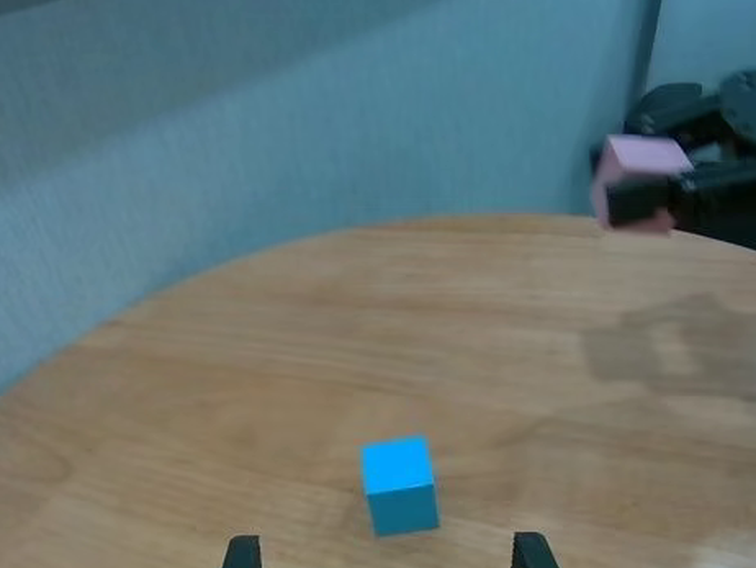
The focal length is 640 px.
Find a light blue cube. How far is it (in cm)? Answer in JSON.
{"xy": [395, 467], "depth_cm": 28.5}
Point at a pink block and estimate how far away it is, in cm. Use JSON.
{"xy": [632, 156], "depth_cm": 27.0}
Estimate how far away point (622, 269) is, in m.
0.43
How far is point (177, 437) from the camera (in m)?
0.37
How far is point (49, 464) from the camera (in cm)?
37.6
